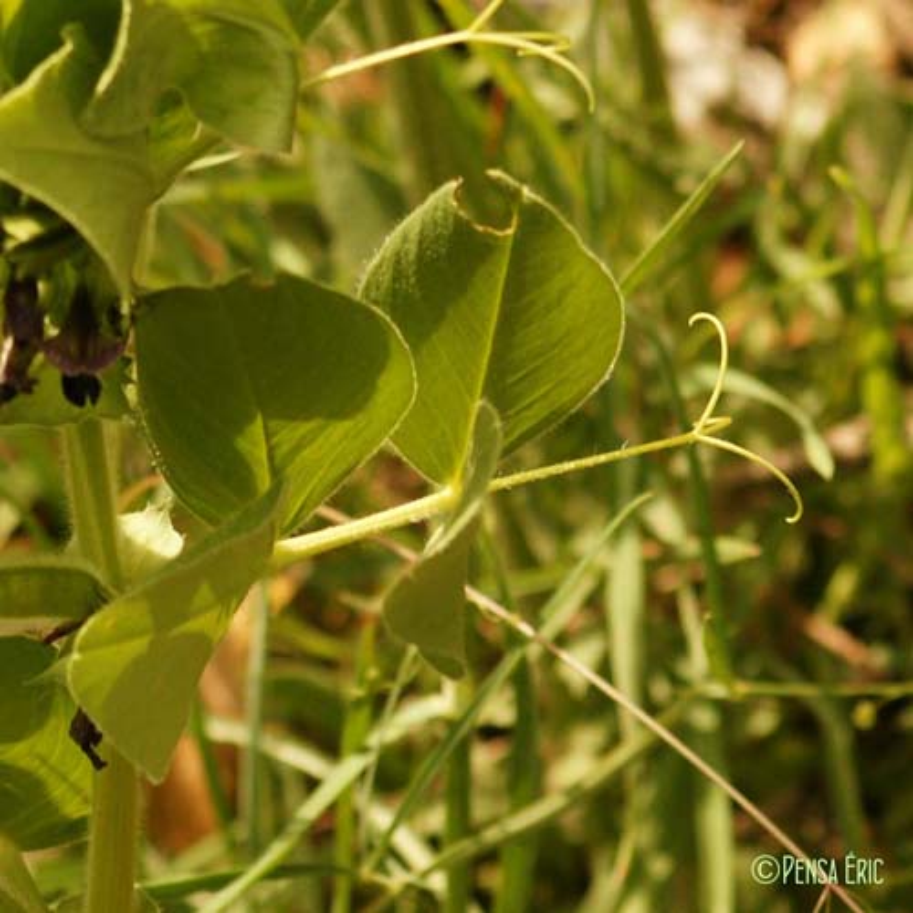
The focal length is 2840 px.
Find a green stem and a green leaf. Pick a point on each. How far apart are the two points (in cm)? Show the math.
Green stem: pixel (448, 495), depth ≈ 30.3 cm
Green leaf: pixel (493, 320), depth ≈ 30.6 cm
Offset in the image plane ≈ 1.9 cm
Depth offset = 30.6 − 30.3 = 0.3 cm
Distance = √(offset in the image plane² + depth offset²) = √(1.9² + 0.3²) = 1.9 cm
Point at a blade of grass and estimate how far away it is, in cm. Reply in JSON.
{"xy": [503, 671], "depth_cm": 40.0}
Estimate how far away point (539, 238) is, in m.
0.30
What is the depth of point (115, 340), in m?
0.28
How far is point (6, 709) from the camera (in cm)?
31.8
